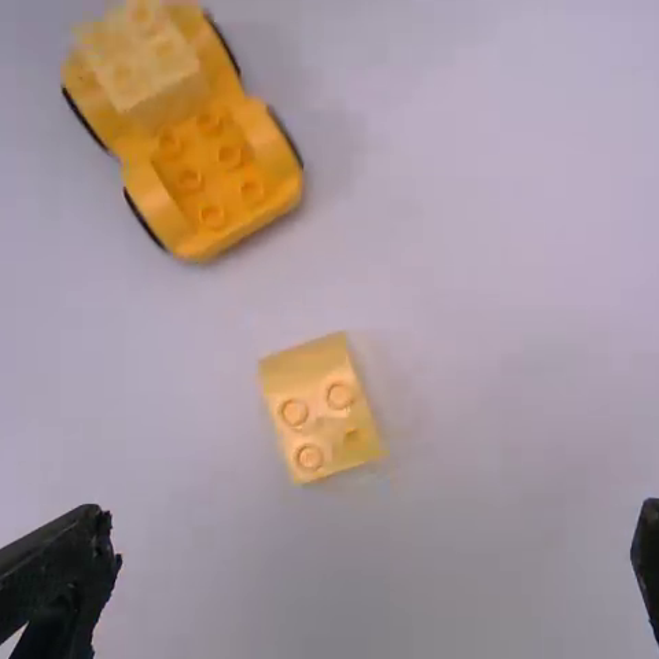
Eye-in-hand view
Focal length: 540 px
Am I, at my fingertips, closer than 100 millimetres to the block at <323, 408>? yep
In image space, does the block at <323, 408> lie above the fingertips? yep
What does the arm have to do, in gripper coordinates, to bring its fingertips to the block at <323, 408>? left by 16 millimetres, down by 22 millimetres, forward by 73 millimetres
